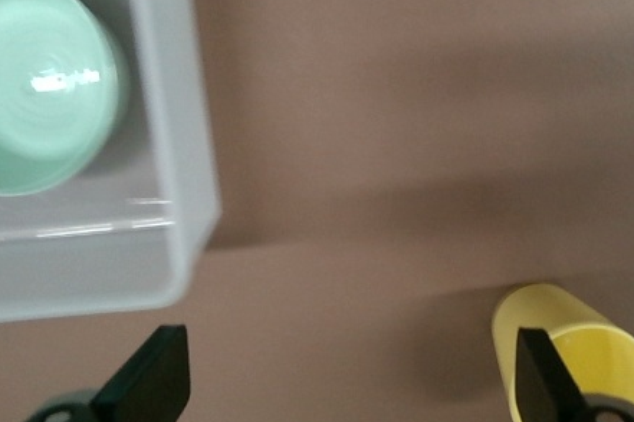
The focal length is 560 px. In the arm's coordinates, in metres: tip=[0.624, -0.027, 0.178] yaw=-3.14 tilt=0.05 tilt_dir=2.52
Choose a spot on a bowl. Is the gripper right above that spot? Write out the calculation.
Bowl: at (23, 69)
Spot straight below the gripper: (359, 217)
Offset right in the picture ≈ -0.196 m
Offset up in the picture ≈ 0.095 m
Picture right, in the arm's axes = (cos(yaw), sin(yaw)) = (cos(-3.14), sin(-3.14)) = (-1.000, -0.002)
Picture up, in the arm's axes = (-sin(yaw), cos(yaw)) = (0.002, -1.000)
Move = offset right * picture right + offset up * picture up = -0.196 * (-1.000, -0.002) + 0.095 * (0.002, -1.000) = (0.196, -0.095) m
Goal = tip + move = (0.624, -0.027) + (0.196, -0.095) = (0.820, -0.122) m
Distance to move = sqrt(0.196^2 + (-0.095)^2) = 0.218 m
Lined up (within 0.02 m)? 0.218 >= 0.02, so no
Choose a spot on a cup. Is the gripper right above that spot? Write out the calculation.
Cup: at (610, 366)
Spot straight below the gripper: (359, 217)
Offset right in the picture ≈ 0.142 m
Offset up in the picture ≈ -0.082 m
Picture right, in the arm's axes = (cos(yaw), sin(yaw)) = (cos(-3.14), sin(-3.14)) = (-1.000, -0.002)
Picture up, in the arm's axes = (-sin(yaw), cos(yaw)) = (0.002, -1.000)
Move = offset right * picture right + offset up * picture up = 0.142 * (-1.000, -0.002) + (-0.082) * (0.002, -1.000) = (-0.142, 0.082) m
Goal = tip + move = (0.624, -0.027) + (-0.142, 0.082) = (0.482, 0.055) m
Distance to move = sqrt((-0.142)^2 + 0.082^2) = 0.164 m
Lined up (within 0.02 m)? 0.164 >= 0.02, so no
